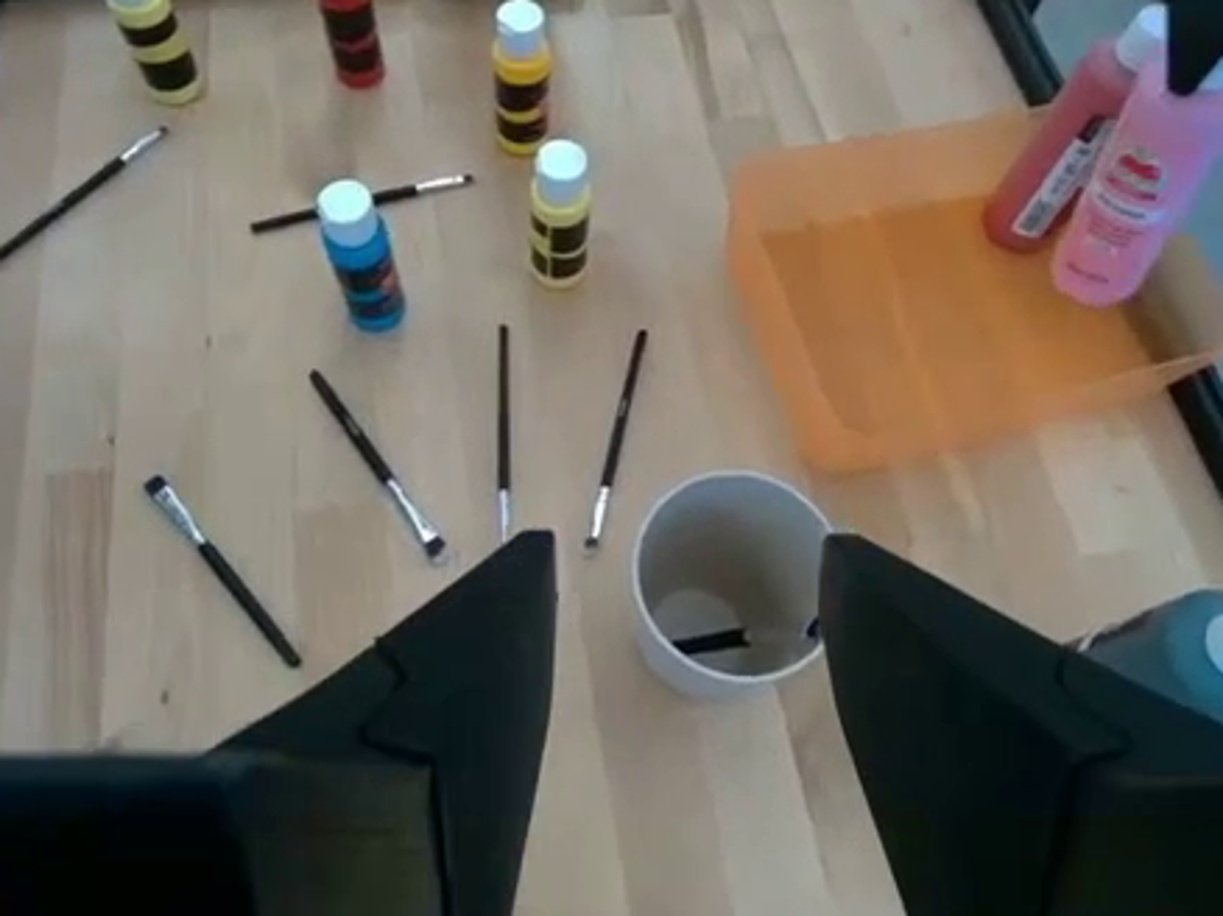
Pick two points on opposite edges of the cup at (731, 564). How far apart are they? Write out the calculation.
Actual span: about 9.0 cm
Edge pixels: (731, 473), (731, 696)
Span in the image = 696 - 473 = 223 px
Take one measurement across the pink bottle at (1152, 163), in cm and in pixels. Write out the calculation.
Actual span: about 5.1 cm
Edge pixels: (1109, 142), (1199, 187)
Span in the image = sqrt((1199 - 1109)^2 + (187 - 142)^2) = 101 px
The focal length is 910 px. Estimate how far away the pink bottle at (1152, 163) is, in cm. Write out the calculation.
Depth = focal length * actual span / span in the image = 910 * 5.1 / 101 = 46.0 cm
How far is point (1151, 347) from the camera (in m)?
0.566
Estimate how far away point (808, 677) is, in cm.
46.6
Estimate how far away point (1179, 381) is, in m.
0.552
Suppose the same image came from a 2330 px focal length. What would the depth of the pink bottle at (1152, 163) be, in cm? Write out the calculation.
Depth = focal length * actual span / span in the image = 2330 * 5.1 / 101 = 117.7 cm
